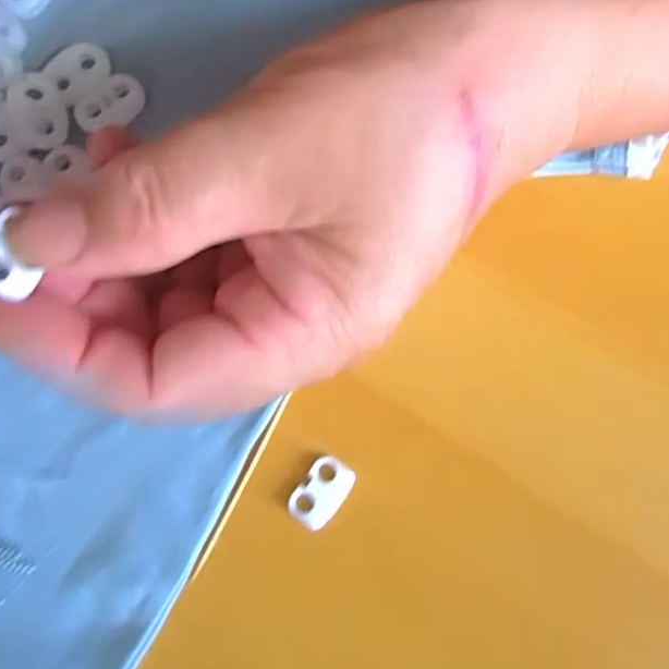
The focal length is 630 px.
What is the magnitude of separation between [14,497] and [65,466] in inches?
0.62

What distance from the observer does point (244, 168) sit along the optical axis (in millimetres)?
118

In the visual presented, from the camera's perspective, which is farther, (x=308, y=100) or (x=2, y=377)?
(x=2, y=377)

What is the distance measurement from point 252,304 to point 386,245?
0.029m

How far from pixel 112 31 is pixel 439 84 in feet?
0.441

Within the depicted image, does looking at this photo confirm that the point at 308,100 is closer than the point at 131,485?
Yes

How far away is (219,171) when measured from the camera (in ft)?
0.387

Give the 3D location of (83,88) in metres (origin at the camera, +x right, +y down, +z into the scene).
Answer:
(-0.077, -0.076, 0.194)

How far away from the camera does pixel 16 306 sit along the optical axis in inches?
5.03

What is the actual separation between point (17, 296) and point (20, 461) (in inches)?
2.81

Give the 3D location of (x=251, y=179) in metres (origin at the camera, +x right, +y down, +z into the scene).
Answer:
(-0.016, -0.029, 0.118)

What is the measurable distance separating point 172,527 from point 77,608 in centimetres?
3.1

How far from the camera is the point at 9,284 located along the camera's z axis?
0.128 m

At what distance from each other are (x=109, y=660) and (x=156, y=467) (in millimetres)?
49

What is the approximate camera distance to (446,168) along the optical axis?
12.1 centimetres

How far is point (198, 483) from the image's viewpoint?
176 millimetres

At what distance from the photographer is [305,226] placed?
4.79 inches

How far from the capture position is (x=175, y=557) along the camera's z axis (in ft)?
0.567

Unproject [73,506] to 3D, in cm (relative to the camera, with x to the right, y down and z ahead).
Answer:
(-7.1, 4.7, 17.7)

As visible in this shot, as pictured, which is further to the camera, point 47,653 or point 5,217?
point 47,653

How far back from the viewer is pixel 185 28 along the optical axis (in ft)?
0.660
